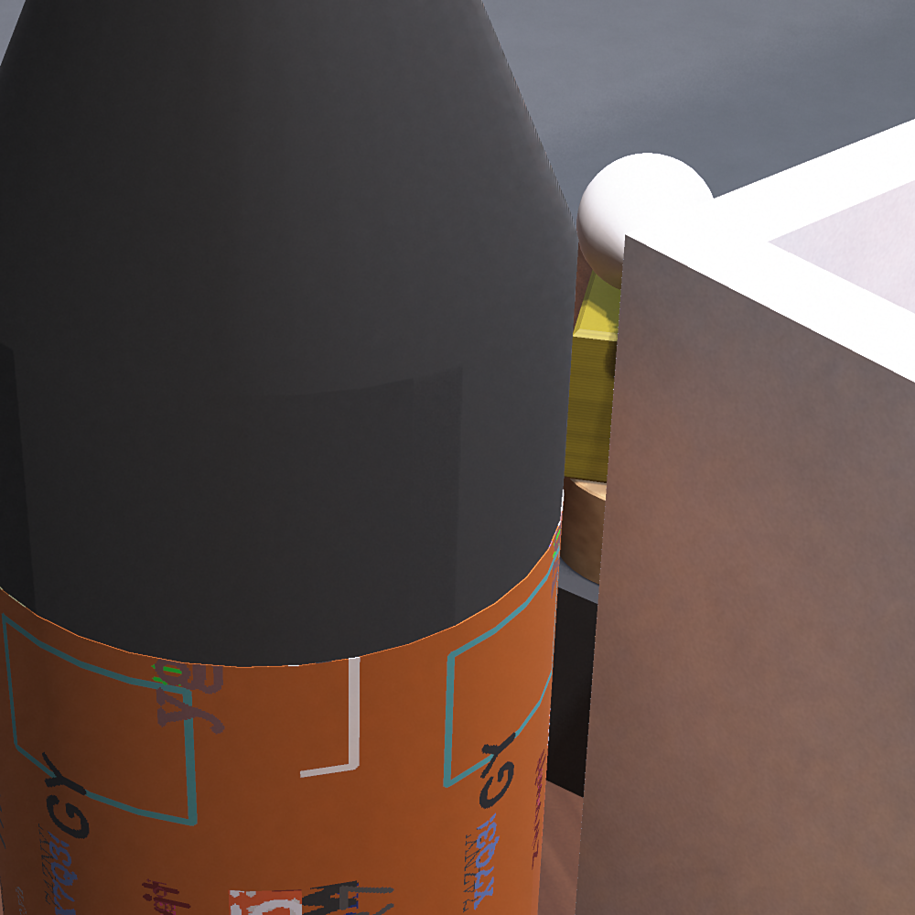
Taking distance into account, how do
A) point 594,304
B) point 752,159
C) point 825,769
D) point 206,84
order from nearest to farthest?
point 206,84 < point 825,769 < point 594,304 < point 752,159

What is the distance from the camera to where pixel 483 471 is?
0.864ft

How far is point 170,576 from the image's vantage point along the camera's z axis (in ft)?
0.85

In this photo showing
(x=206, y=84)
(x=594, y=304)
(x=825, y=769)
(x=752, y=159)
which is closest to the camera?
(x=206, y=84)

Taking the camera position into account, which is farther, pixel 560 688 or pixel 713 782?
pixel 560 688

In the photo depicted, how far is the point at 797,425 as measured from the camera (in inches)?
11.84

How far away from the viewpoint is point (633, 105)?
97.14 inches

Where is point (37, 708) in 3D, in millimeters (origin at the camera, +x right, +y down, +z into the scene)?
(-51, 30, 280)

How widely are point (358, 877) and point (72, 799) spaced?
36 mm

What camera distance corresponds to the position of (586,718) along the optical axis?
0.46 m

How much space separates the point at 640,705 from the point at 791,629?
0.04 metres

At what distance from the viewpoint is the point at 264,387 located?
0.24 meters

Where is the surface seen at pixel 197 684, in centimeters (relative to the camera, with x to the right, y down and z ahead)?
(-3.0, 2.6, 26.6)

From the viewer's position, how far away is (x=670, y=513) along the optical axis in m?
0.33

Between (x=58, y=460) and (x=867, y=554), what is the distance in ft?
0.35

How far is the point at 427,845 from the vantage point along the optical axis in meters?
0.29

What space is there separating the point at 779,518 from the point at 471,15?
88mm

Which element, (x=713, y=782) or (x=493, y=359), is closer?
(x=493, y=359)

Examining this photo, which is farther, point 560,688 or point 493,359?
point 560,688

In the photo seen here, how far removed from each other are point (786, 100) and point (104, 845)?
228.2cm

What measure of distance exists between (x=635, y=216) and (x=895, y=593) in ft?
0.47

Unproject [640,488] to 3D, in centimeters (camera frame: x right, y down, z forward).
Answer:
(2.6, 0.4, 33.0)

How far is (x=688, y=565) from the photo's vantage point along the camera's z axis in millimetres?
327
